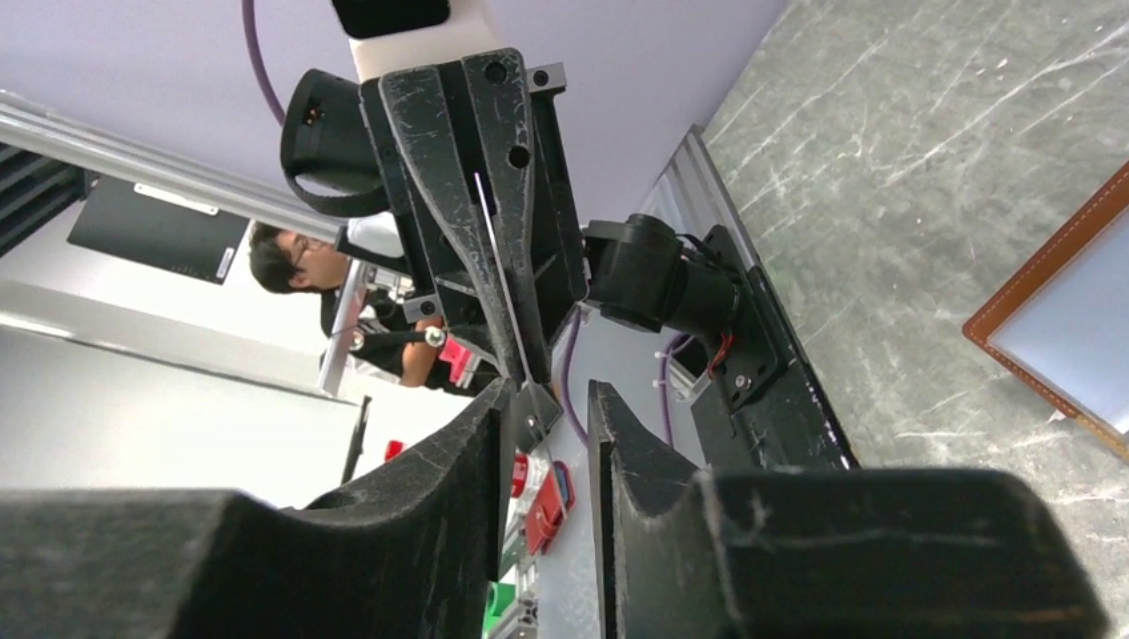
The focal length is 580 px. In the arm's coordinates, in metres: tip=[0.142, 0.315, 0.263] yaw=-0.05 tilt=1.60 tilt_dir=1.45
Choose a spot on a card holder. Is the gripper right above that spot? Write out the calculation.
Card holder: at (1048, 326)
Where the gripper would land: (1126, 566)
Offset right in the image ≈ 0.035 m (measured in the arm's xy plane; from this camera angle, the point appears left of the landing spot)
Offset up in the image ≈ 0.096 m
Image right, in the arm's axes = (cos(yaw), sin(yaw)) = (cos(-0.05), sin(-0.05)) = (0.999, -0.050)
Image up, in the arm's axes = (-sin(yaw), cos(yaw)) = (0.050, 0.999)
Move = offset right * image right + offset up * image up = 0.035 * (0.999, -0.050) + 0.096 * (0.050, 0.999) = (0.040, 0.094) m
Goal = tip + move = (0.142, 0.315) + (0.040, 0.094) = (0.182, 0.409) m
Distance to move = sqrt(0.040^2 + 0.094^2) = 0.102 m
Lined up (within 0.02 m)? 0.102 >= 0.02, so no
